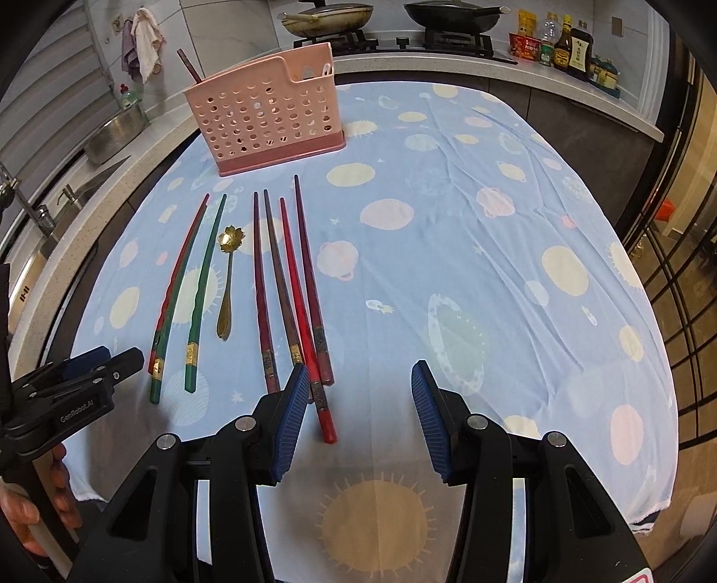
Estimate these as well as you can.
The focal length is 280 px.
How far is the pink perforated holder seen at x=265, y=120 from me, looking through this camera? Answer: 27.0 cm.
Where along the depth axis is the surface at x=154, y=416, counting from the camera? Answer: 16.3 cm.
Is it the surface at x=265, y=258 or the surface at x=430, y=385 that's closer to the camera? Answer: The surface at x=430, y=385.
How far are the pink perforated holder seen at x=265, y=120 and the surface at x=265, y=258 from each other? Answer: 18.7 cm.
